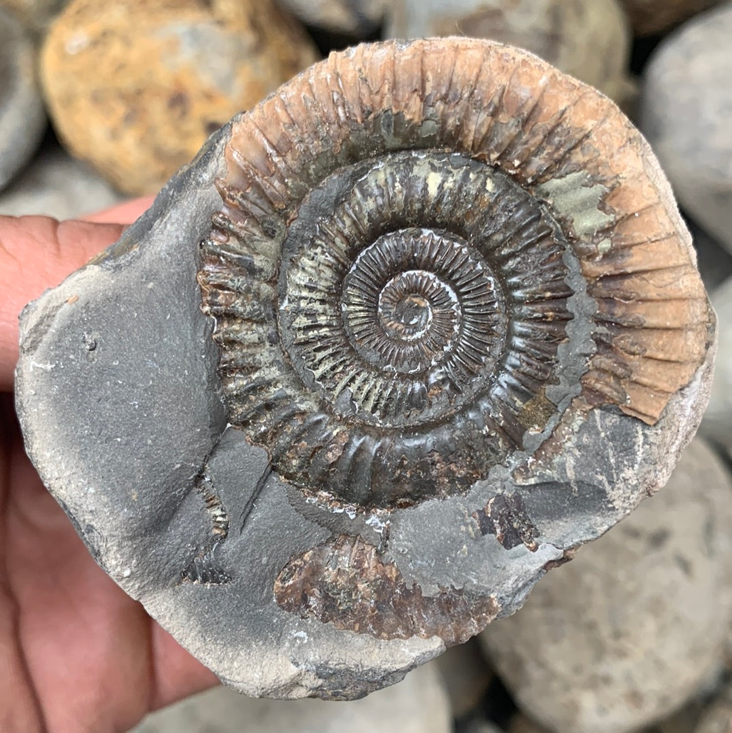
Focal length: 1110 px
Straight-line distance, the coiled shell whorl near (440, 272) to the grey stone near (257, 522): 3.8 cm.
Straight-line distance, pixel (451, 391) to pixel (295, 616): 3.4 cm.
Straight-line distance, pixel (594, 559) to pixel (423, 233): 9.0 cm.
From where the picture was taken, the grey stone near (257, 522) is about 13.7 cm away.
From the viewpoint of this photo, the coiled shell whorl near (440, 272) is 12.9 cm away.
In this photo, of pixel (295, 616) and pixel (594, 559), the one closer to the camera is pixel (295, 616).
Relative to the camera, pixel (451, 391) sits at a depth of 13.1 cm.
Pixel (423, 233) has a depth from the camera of 12.8 cm.
